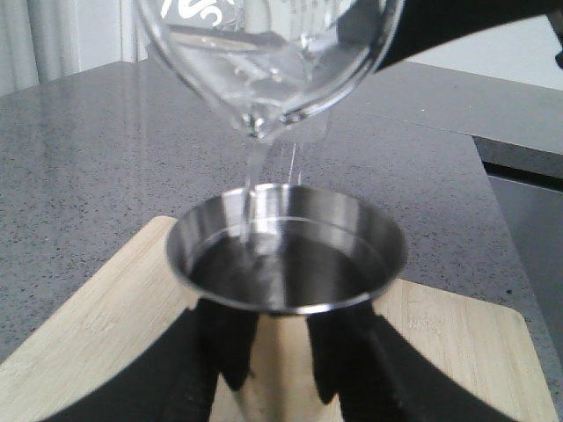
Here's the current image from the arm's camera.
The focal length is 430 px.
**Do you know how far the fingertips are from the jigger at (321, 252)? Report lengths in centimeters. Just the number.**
2.4

